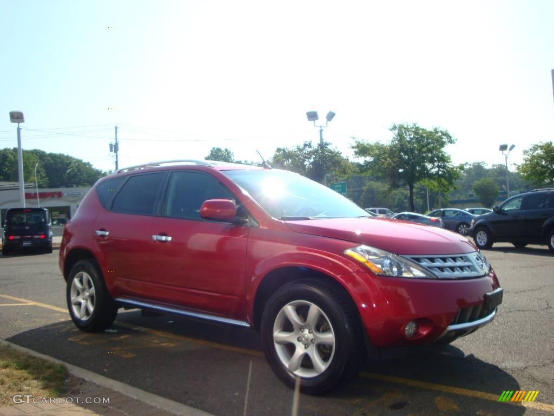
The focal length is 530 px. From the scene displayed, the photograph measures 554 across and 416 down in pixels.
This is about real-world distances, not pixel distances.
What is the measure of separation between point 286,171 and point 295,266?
1920 millimetres

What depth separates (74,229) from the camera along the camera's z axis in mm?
6066

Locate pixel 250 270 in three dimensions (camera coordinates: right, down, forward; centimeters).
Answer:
(-21, 49, 421)

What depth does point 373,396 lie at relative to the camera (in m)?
3.74

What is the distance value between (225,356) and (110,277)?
5.17 ft

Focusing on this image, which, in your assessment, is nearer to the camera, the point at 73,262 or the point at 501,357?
the point at 501,357

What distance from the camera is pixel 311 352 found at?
377 cm

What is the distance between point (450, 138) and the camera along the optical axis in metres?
42.3

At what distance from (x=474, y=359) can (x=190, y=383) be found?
2.40 meters

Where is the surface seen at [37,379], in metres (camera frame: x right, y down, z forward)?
(-1.85, 1.32, 4.08)

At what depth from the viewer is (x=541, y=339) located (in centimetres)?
510

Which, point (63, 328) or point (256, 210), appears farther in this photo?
point (63, 328)

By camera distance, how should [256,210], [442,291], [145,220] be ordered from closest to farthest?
[442,291] → [256,210] → [145,220]

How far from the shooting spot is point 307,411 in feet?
11.5

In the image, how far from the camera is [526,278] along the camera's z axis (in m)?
9.15

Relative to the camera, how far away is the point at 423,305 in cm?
351

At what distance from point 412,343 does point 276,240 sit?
1.26 meters

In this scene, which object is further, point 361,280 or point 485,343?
point 485,343

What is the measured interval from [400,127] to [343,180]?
271 inches

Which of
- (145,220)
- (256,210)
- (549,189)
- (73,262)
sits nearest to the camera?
(256,210)

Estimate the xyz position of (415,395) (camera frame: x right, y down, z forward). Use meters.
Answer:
(0.98, 1.33, 3.74)

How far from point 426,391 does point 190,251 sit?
2.24 meters

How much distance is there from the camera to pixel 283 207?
458 centimetres
